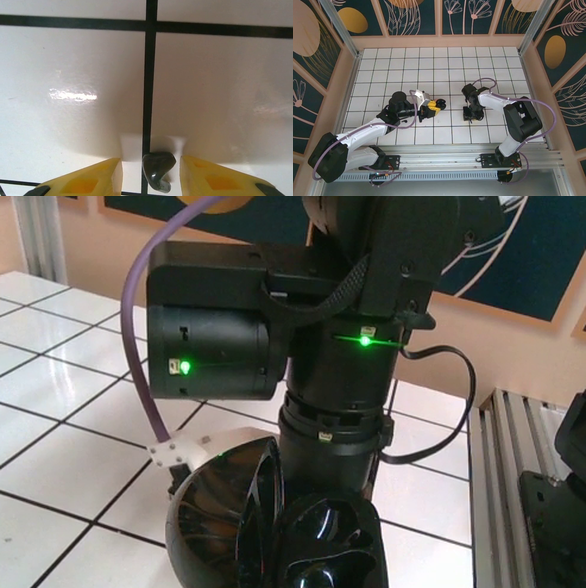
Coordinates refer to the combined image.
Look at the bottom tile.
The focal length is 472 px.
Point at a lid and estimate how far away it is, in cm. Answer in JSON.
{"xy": [221, 537], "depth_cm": 7.1}
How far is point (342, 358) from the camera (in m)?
0.226
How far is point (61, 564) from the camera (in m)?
0.324
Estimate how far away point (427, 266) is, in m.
0.188
